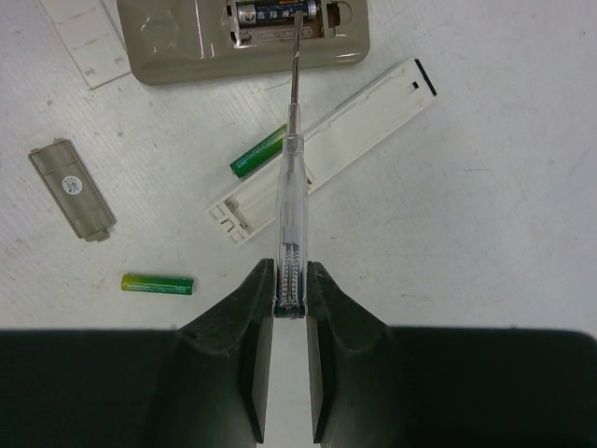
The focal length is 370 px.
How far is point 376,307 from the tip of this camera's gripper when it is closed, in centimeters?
13.9

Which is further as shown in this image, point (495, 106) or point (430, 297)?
point (430, 297)

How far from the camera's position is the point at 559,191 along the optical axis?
26.8 cm

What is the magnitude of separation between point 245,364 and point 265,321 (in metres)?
0.03

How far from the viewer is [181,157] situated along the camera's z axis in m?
0.22

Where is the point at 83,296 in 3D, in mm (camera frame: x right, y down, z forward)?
(-135, 47, 230)

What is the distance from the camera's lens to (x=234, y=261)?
0.24 m

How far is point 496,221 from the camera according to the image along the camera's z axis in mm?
266

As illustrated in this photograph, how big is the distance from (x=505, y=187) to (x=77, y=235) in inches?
11.21

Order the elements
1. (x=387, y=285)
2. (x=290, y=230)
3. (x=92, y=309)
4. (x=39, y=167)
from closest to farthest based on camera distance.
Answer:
(x=290, y=230), (x=39, y=167), (x=92, y=309), (x=387, y=285)

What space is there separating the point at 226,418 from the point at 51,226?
0.695 feet

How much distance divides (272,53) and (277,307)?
139 mm

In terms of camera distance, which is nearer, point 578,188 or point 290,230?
point 290,230

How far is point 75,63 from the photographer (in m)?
0.20

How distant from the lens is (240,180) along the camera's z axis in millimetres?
229

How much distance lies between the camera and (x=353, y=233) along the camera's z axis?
250 millimetres

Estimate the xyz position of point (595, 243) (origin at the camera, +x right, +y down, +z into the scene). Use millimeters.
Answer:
(235, 16, 285)

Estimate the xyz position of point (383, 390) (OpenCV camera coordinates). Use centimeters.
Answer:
(0.9, 1.7, 3.7)

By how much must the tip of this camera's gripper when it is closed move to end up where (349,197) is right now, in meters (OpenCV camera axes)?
(0.038, -0.035, 0.094)

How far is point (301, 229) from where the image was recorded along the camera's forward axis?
136 mm

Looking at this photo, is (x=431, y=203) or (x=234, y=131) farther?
(x=431, y=203)

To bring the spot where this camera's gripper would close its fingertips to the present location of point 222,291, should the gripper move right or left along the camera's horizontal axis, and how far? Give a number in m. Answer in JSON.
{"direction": "left", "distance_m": 0.046}

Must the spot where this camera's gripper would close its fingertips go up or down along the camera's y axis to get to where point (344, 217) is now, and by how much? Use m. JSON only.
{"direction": "up", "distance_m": 0.023}

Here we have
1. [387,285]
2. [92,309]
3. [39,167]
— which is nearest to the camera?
[39,167]

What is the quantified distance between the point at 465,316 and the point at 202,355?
0.28m

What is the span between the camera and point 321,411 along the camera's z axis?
67 mm

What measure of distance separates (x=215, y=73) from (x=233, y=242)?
0.09 metres
